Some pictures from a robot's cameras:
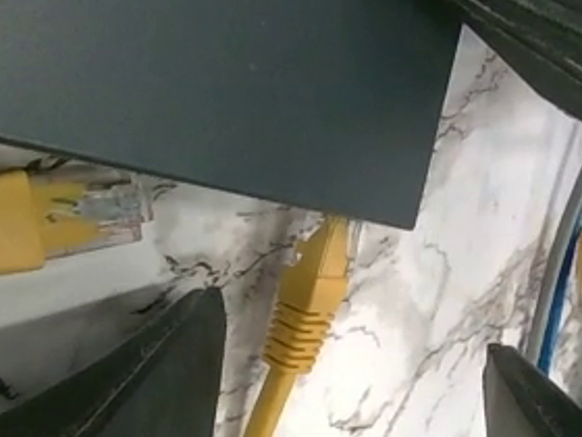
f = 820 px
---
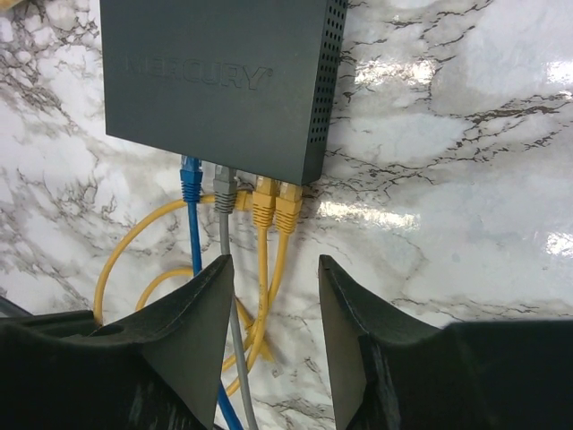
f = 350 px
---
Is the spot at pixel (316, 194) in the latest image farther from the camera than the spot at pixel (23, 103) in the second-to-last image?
yep
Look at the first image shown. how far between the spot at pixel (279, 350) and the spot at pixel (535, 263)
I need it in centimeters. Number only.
19.0
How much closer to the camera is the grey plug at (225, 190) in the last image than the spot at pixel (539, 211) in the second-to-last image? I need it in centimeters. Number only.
9.7
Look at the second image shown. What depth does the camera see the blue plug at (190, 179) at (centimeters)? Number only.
22.9
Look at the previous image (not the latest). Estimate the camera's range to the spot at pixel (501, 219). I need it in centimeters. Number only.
28.7
